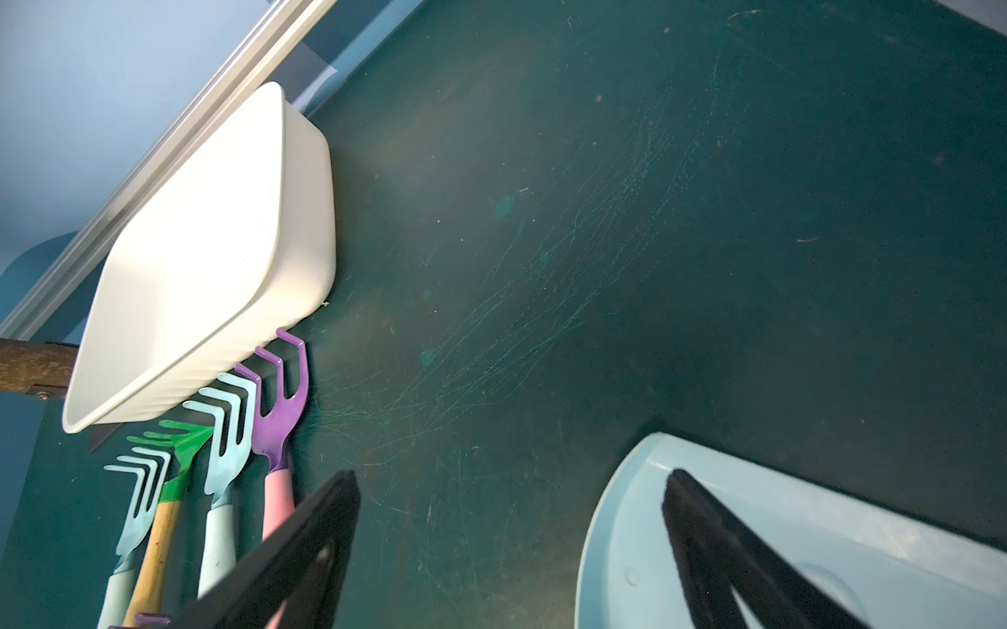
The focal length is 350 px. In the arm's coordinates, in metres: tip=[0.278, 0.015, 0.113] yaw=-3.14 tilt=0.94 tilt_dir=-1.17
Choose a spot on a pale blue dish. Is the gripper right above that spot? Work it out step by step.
Pale blue dish: at (626, 516)
Spot straight below the gripper: (598, 481)
Error right in the picture ≈ 0.013 m
Error up in the picture ≈ -0.013 m
Picture right, in the arm's axes = (cos(yaw), sin(yaw)) = (cos(-3.14), sin(-3.14)) = (-1.000, -0.002)
Picture up, in the arm's axes = (-sin(yaw), cos(yaw)) = (0.002, -1.000)
Move = error right · picture right + error up · picture up = 0.013 · (-1.000, -0.002) + (-0.013) · (0.002, -1.000) = (-0.013, 0.013) m
Goal = tip + move = (0.278, 0.015) + (-0.013, 0.013) = (0.265, 0.028) m
Length of the move = √((-0.013)² + 0.013²) = 0.018 m
Lined up (within 0.02 m)? 0.018 < 0.02, so yes
